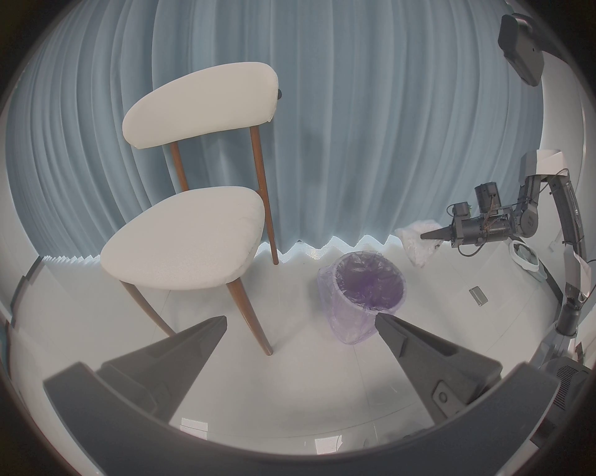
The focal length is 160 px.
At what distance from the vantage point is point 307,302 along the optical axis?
69.3 cm

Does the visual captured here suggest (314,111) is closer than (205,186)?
Yes

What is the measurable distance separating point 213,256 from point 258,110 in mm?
352

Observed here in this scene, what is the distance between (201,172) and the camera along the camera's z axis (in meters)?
0.586

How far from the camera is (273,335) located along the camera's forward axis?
0.588 meters

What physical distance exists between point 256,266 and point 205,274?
620mm

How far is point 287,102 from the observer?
17.85 inches

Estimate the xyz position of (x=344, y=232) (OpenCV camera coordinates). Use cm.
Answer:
(26.0, -3.5, 88.6)

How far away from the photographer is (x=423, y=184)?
682mm

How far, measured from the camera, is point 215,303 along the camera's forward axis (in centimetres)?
70.1

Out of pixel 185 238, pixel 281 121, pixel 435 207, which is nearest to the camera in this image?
pixel 185 238

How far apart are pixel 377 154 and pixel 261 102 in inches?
19.80

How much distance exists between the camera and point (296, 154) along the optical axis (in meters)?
0.592

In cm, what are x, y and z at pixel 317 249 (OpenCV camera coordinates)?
(11.0, 5.9, 92.6)

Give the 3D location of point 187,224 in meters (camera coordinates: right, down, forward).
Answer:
(-0.271, -0.036, 0.346)

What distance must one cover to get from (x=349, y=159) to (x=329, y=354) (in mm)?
792

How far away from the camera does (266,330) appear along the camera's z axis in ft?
1.983

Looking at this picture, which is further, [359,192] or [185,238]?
[359,192]

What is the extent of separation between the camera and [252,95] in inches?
11.53

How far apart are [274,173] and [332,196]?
10.87 inches

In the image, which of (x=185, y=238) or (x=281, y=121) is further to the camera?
(x=281, y=121)

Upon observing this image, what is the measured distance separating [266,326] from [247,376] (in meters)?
0.215

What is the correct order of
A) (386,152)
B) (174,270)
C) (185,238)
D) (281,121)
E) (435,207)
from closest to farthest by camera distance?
(174,270) < (185,238) < (281,121) < (386,152) < (435,207)
